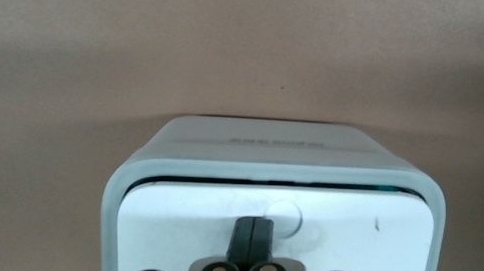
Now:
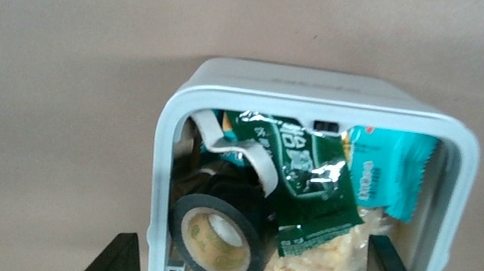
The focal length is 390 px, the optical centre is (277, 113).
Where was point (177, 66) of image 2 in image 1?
[143, 127]
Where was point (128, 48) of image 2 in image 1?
[91, 112]
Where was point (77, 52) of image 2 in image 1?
[39, 119]
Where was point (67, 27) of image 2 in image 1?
[28, 95]
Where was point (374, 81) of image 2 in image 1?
[345, 129]
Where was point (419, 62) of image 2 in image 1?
[391, 105]
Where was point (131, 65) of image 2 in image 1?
[95, 129]
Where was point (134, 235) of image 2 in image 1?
on the gripper
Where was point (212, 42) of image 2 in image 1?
[177, 100]
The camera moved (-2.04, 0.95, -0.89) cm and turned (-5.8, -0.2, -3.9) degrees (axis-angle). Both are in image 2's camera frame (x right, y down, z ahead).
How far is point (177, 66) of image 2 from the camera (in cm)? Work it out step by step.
In image 1: (143, 127)
Lens distortion: small
Corrected for the turn = (143, 127) rotated by (5.8, 0.2, 3.9) degrees = (145, 78)
Disparity in x = 145 - 177 = -32 px
Pixels from centre = 145 - 277 = -132 px
Depth = (focal length * move right - pixels from centre * move ahead) / disparity = (390 * (-2.04) - (-132) * (-0.89)) / (-32) = (-795.6 - 117.48) / (-32) = -913.08 / (-32) = 28.5 cm
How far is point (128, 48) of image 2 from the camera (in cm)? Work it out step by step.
In image 1: (91, 112)
Lens distortion: small
Corrected for the turn = (91, 112) rotated by (5.8, 0.2, 3.9) degrees = (93, 60)
Disparity in x = 93 - 128 = -35 px
Pixels from centre = 93 - 277 = -184 px
Depth = (focal length * move right - pixels from centre * move ahead) / disparity = (390 * (-2.04) - (-184) * (-0.89)) / (-35) = (-795.6 - 163.76) / (-35) = -959.36 / (-35) = 27.4 cm
